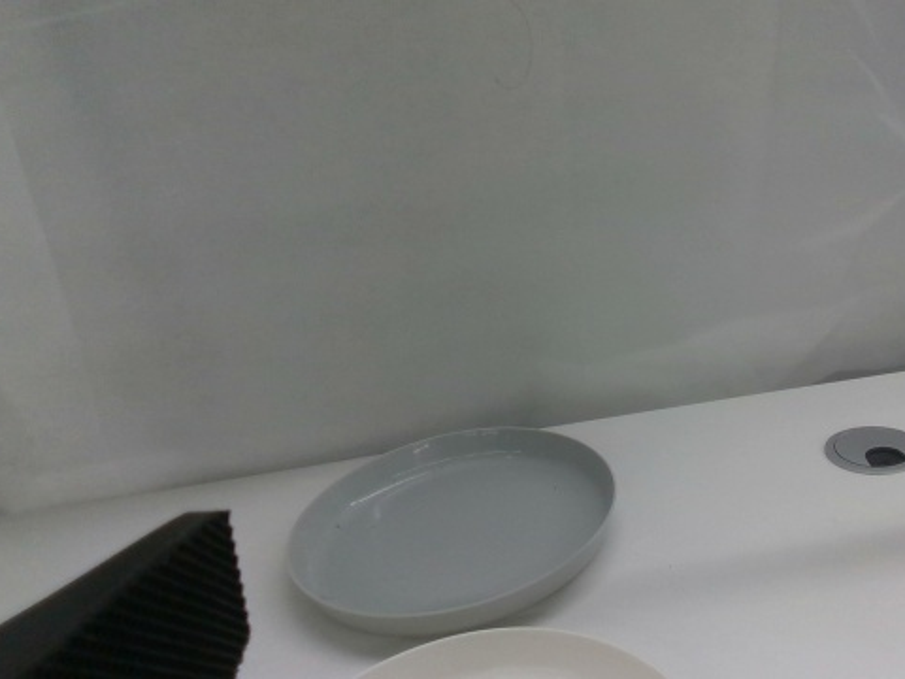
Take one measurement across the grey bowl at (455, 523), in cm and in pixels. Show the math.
Actual span ≈ 18.2 cm
Opposite edges: (289, 565), (613, 500)
Span in the image = √((613 − 289)² + (565 − 500)²) = 330 px
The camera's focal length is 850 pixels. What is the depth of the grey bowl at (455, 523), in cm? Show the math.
Distance from the camera = focal length × actual span / span in the image = 850 × 18.2 / 330 = 46.9 cm
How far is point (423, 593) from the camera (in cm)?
44.6
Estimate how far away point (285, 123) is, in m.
0.541
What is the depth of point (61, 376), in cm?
58.4
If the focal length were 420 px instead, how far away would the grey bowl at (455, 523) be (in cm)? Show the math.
Distance from the camera = focal length × actual span / span in the image = 420 × 18.2 / 330 = 23.2 cm
